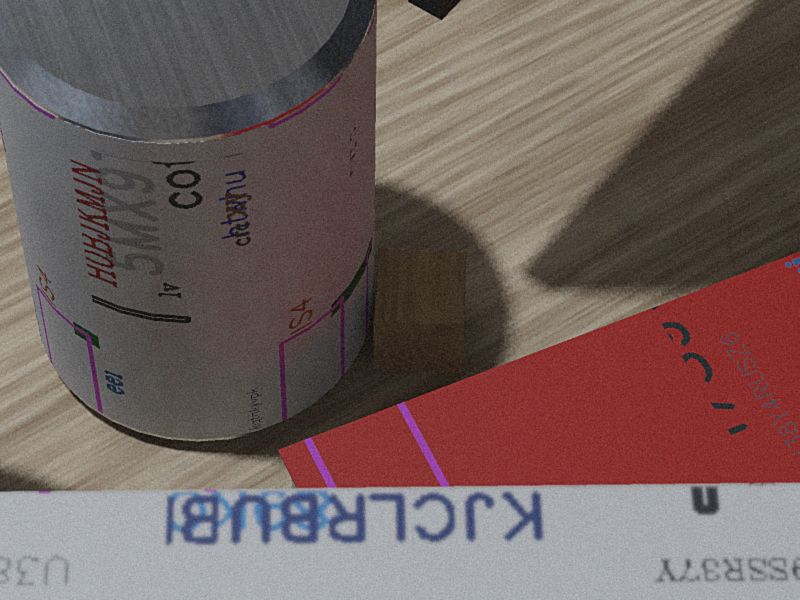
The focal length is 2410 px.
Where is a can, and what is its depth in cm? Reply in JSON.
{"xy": [194, 201], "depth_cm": 44.2}
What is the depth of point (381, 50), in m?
0.579
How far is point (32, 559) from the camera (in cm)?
26.4
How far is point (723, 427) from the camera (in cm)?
49.2
